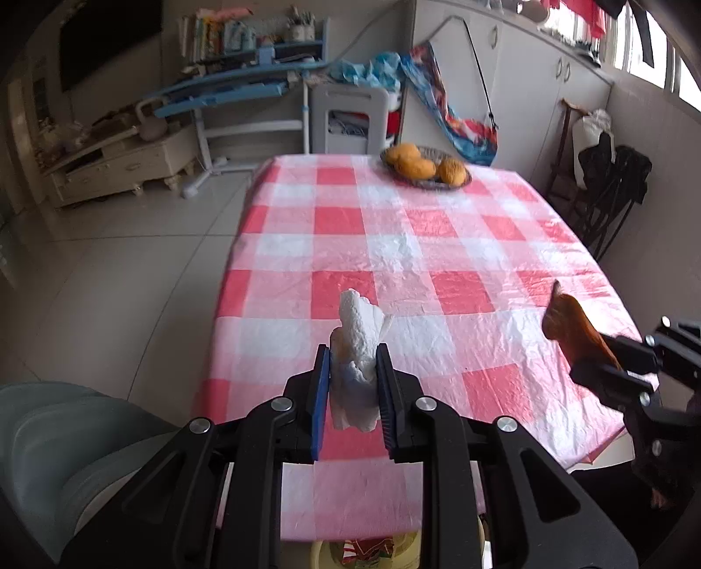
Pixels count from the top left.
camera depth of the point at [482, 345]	20 cm
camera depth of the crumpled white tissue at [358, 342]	11 cm
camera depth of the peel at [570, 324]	10 cm
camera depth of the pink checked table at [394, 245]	28 cm
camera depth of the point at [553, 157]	106 cm
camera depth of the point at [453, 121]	98 cm
